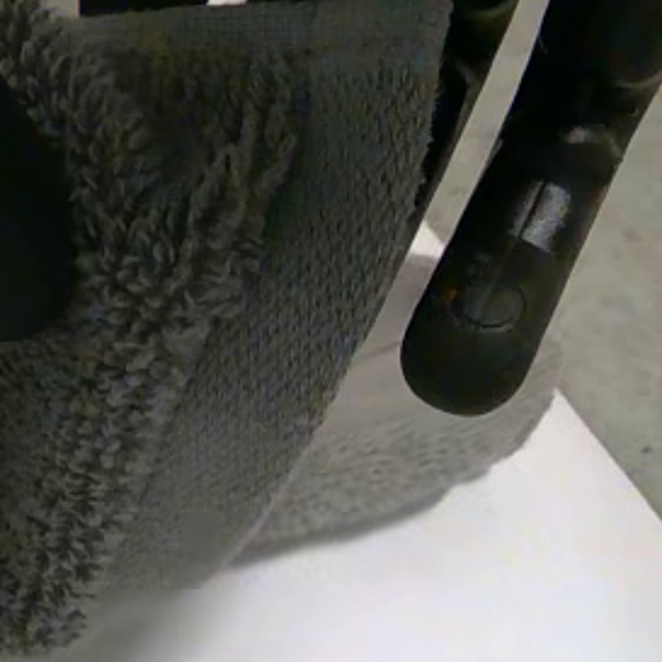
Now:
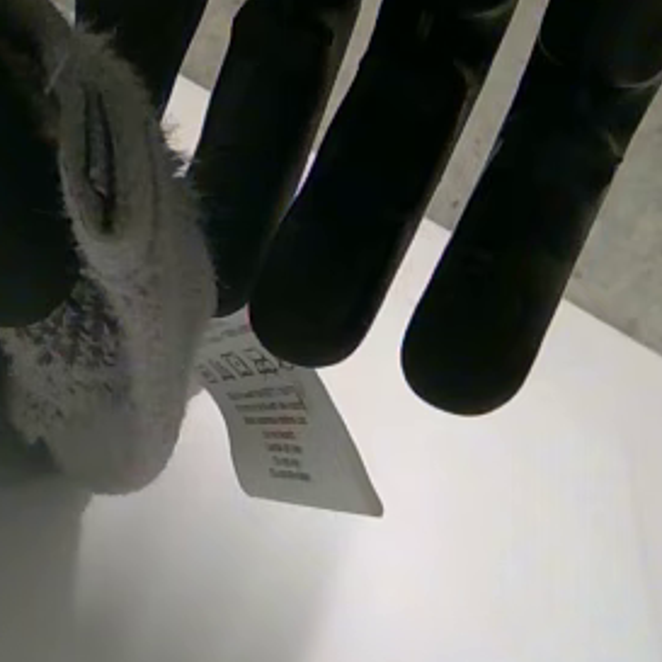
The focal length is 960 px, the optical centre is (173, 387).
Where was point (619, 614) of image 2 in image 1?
out of view
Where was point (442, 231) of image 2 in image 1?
[619, 474]
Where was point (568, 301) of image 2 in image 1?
out of view
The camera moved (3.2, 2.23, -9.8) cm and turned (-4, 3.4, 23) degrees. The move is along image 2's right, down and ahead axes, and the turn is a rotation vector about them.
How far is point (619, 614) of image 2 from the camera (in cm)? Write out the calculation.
Match in image 1: out of view, so can't triangulate
Depth ≈ 35.8 cm
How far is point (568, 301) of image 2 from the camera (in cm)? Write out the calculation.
Match in image 1: out of view, so can't triangulate
Depth ≈ 66.6 cm
